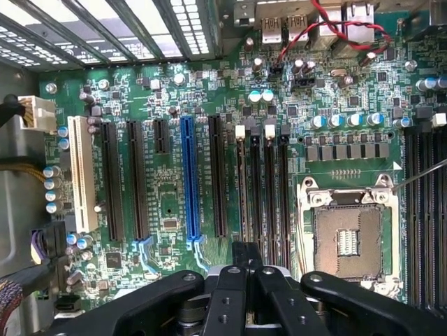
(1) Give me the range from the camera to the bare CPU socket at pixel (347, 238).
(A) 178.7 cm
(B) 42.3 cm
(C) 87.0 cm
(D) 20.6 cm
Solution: (D)
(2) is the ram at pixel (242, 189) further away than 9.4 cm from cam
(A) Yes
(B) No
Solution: (A)
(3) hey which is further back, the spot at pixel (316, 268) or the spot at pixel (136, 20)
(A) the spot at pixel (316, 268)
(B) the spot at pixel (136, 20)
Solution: (A)
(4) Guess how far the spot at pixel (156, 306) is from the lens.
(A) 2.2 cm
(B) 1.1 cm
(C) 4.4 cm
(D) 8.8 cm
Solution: (D)
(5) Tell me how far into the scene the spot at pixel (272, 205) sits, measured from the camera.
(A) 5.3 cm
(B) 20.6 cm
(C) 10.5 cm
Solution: (B)
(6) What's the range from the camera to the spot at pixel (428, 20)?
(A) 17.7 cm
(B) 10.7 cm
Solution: (A)
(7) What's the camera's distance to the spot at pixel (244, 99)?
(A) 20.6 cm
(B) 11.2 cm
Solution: (A)
